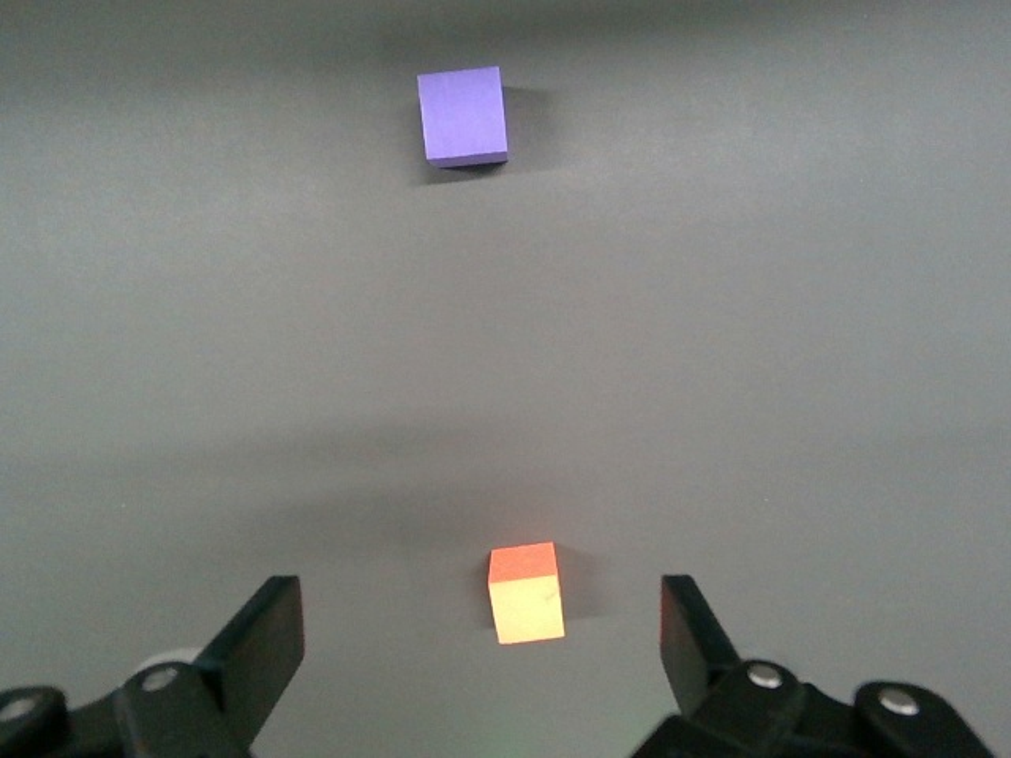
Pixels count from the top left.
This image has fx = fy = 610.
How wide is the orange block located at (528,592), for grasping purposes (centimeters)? about 6.5 centimeters
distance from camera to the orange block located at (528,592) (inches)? about 21.4 inches
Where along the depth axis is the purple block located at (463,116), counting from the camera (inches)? about 18.0 inches
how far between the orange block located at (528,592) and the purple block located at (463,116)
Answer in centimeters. about 40.1 centimeters
